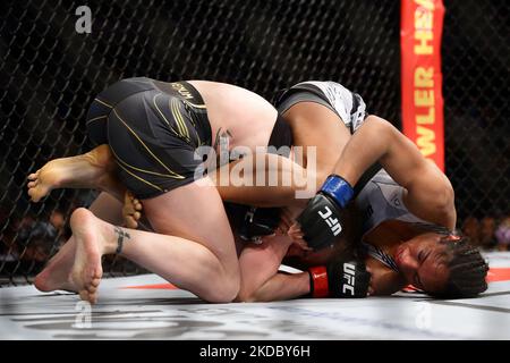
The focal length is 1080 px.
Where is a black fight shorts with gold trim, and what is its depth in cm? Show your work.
Position in the image: (151, 133)
Edges: (109, 87), (193, 180)
Apparent size = sqrt((193 - 109)^2 + (180 - 87)^2) = 125 px
Physical size ≈ 35.0 cm
Depth = focal length * physical size / apparent size = 1080 * 35.0 / 125 = 302.4 cm
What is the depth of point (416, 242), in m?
3.098
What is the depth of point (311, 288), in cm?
320.6
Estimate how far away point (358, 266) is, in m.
3.184
